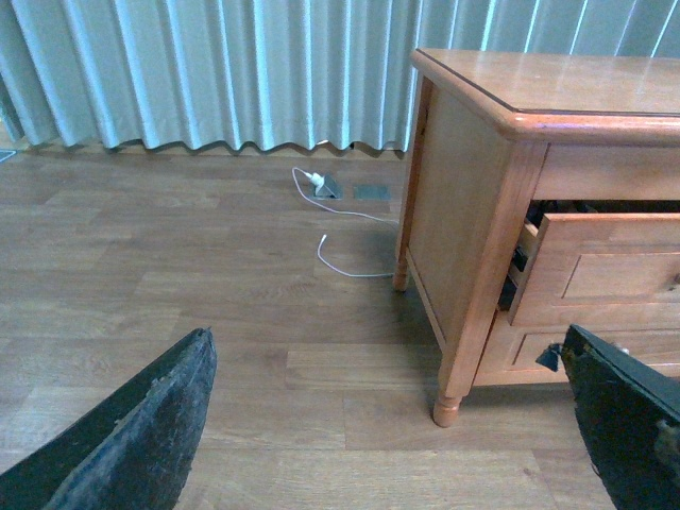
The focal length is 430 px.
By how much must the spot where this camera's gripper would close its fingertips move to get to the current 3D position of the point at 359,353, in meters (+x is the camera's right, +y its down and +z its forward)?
(0.030, 0.158, 0.723)

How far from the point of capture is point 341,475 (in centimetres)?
61.9

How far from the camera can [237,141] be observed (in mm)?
1625

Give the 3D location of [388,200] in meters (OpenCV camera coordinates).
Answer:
(0.159, -0.198, 1.380)

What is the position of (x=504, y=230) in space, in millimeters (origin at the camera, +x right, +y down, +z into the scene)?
(179, -34, 460)

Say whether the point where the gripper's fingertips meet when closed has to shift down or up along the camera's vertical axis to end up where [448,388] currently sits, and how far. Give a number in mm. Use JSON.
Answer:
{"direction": "down", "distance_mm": 166}

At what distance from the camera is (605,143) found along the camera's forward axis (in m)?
0.41

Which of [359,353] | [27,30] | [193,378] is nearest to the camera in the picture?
[193,378]

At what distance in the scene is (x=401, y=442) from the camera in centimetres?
66.6

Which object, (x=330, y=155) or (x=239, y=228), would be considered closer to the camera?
(x=239, y=228)

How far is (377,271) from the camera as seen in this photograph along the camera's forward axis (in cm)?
105.2

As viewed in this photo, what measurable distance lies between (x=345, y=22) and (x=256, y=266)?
0.91m

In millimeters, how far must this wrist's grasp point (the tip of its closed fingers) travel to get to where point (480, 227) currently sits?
412

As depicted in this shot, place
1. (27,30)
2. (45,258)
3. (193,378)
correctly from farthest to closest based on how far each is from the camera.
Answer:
1. (27,30)
2. (45,258)
3. (193,378)

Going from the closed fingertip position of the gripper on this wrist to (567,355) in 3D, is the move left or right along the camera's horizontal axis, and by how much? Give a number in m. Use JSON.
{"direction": "right", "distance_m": 0.044}

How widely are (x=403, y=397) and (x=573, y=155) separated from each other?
19.14 inches

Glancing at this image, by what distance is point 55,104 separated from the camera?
4.945 feet

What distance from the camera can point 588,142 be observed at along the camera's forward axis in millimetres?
401

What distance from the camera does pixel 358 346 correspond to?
841 mm

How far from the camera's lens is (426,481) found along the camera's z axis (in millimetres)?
613

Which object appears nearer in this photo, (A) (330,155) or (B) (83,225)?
(B) (83,225)

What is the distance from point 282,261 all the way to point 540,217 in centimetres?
70.5

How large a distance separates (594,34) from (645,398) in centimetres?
174.3

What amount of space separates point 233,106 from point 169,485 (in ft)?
5.33

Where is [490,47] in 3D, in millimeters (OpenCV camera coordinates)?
(515, -730, 1434)

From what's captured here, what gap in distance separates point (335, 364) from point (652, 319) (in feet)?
1.65

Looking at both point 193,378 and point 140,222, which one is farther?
point 140,222
